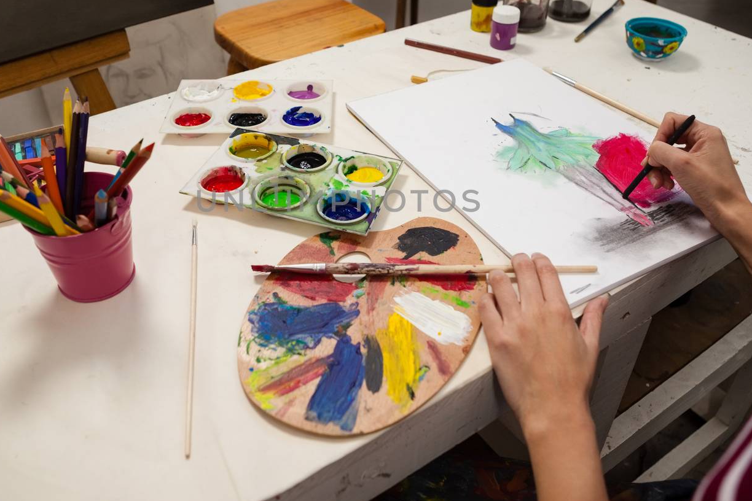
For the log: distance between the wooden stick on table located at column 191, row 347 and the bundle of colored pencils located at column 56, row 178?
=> Approximately 17 cm
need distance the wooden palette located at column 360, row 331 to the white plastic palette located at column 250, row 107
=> Approximately 37 cm
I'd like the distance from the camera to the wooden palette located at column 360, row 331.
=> Approximately 57 cm
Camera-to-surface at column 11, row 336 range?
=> Approximately 58 cm
